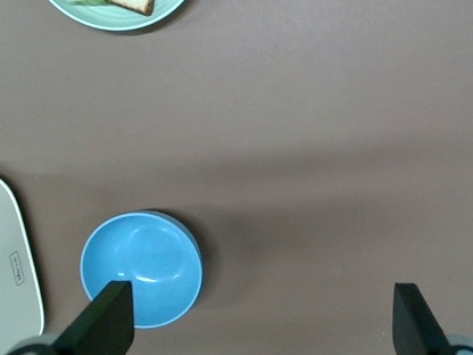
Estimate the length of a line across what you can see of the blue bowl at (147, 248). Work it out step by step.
True size: about 13.6 cm
Opposite edges: (92, 234), (195, 298)
Apparent size = sqrt((195 - 92)^2 + (298 - 234)^2) = 121 px
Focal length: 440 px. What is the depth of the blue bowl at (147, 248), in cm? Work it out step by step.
Distance = focal length * true size / apparent size = 440 * 13.6 / 121 = 49.5 cm
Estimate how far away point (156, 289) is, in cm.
52.6
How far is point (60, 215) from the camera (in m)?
0.536
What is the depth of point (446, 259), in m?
0.536
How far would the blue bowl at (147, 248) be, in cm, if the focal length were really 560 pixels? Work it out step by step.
Distance = focal length * true size / apparent size = 560 * 13.6 / 121 = 62.9 cm
